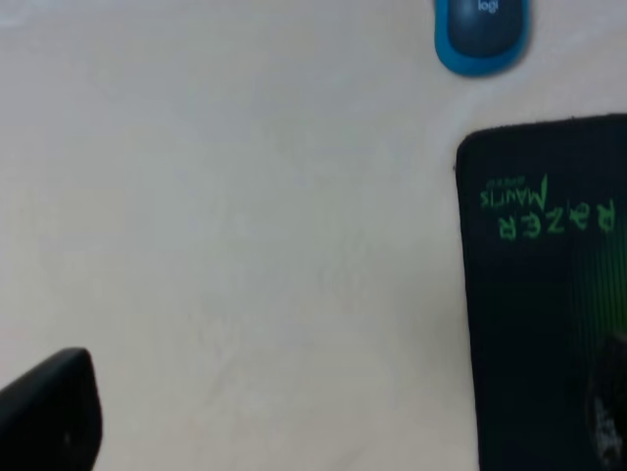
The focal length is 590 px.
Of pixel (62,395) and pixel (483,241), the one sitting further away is pixel (483,241).
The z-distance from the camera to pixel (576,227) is 37.2 cm.
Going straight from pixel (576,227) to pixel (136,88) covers 28.7 cm.
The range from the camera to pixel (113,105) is 37.4 cm.
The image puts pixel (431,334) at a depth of 38.2 cm.
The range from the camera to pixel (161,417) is 39.1 cm.
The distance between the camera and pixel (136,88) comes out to 37.3 cm.
